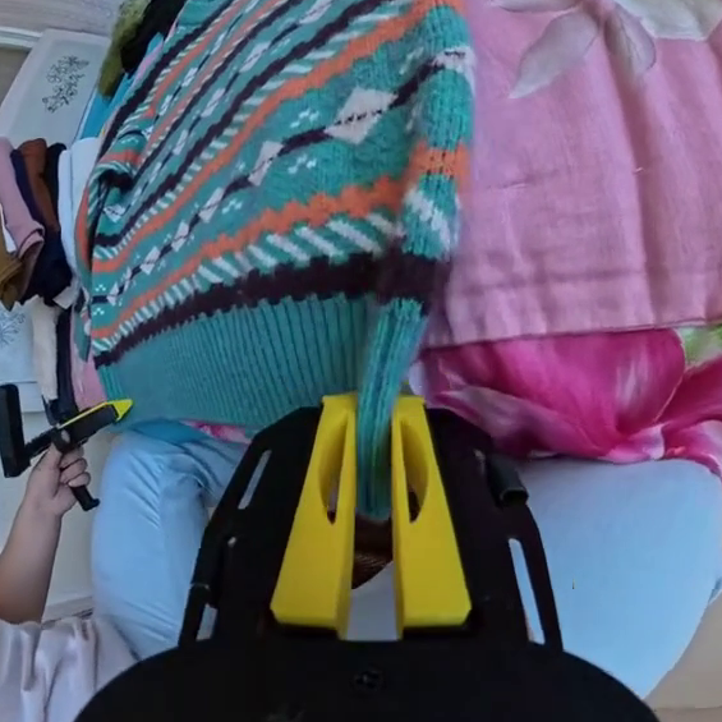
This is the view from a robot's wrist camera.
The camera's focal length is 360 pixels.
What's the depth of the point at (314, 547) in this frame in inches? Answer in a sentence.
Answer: I'd estimate 2.6 in.
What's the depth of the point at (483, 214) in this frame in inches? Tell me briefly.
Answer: 5.9 in.
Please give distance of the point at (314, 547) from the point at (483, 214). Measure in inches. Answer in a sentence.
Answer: I'd say 5.8 in.
